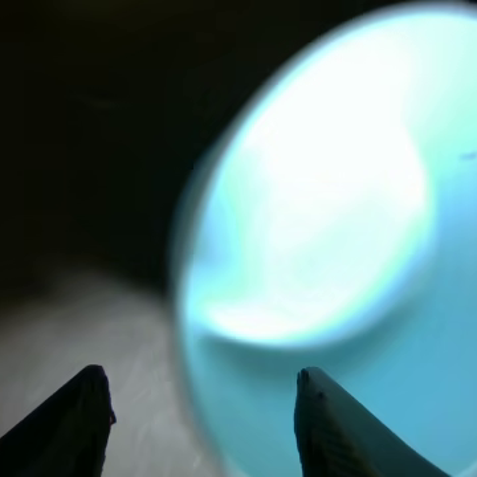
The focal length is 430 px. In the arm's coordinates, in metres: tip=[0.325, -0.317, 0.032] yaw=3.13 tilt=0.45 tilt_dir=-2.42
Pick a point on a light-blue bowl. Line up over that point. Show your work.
Light-blue bowl: pixel (392, 251)
Where the gripper would land: (153, 333)
Gap right in the image ≈ 0.084 m
Gap up in the image ≈ 0.022 m
Image right, in the arm's axes = (cos(yaw), sin(yaw)) = (cos(3.13), sin(3.13)) = (-1.000, 0.012)
Image up, in the arm's axes = (-sin(yaw), cos(yaw)) = (-0.012, -1.000)
Move = gap right × image right + gap up × image up = 0.084 × (-1.000, 0.012) + 0.022 × (-0.012, -1.000) = (-0.084, -0.021) m
Goal = tip + move = (0.325, -0.317) + (-0.084, -0.021) = (0.241, -0.338) m
Length of the move = √((-0.084)² + (-0.021)²) = 0.087 m
Lined up already (within 0.02 m)? 0.087 ≥ 0.02, so no
